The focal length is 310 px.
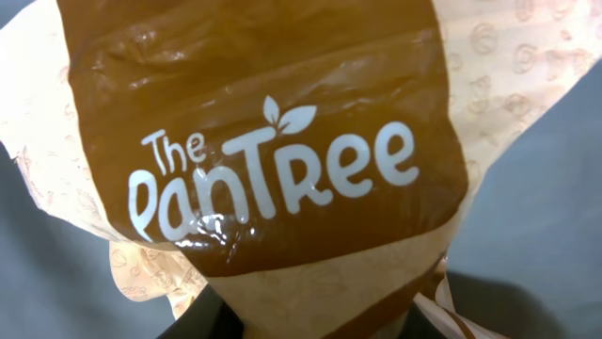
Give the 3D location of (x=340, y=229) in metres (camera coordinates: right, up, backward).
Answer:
(0.008, -0.013, -0.067)

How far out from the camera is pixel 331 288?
0.065 m

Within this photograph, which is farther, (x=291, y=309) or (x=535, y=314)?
(x=535, y=314)

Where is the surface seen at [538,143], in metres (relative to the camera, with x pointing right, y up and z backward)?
(0.078, 0.009, -0.100)

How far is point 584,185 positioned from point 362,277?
9.4 cm

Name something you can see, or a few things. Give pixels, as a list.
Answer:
- brown-and-cream packet (273, 122)

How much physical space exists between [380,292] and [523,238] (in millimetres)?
77

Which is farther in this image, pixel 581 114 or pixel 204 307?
pixel 581 114

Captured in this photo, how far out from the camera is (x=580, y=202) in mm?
106

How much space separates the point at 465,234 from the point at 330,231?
0.067m

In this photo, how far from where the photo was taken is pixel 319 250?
67 millimetres

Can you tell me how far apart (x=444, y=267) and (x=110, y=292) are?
0.418ft

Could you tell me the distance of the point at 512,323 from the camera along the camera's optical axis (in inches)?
4.67

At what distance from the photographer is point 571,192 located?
4.14 inches

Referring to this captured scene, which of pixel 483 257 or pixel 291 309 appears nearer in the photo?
pixel 291 309

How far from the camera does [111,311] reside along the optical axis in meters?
0.118

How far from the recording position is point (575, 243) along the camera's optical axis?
11.0cm

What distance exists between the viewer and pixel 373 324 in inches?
2.38
